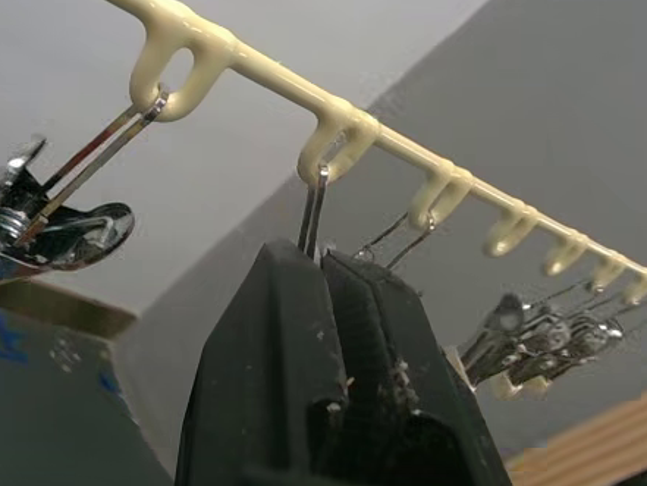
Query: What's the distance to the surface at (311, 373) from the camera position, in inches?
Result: approx. 2.6 in
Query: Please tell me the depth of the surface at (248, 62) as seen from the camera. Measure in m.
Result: approx. 0.114 m
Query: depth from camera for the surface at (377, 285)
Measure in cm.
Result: approx. 8.4 cm
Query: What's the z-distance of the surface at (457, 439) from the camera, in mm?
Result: approx. 66 mm
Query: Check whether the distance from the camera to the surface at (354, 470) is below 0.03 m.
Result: nope
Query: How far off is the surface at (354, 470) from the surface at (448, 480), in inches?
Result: approx. 0.4 in
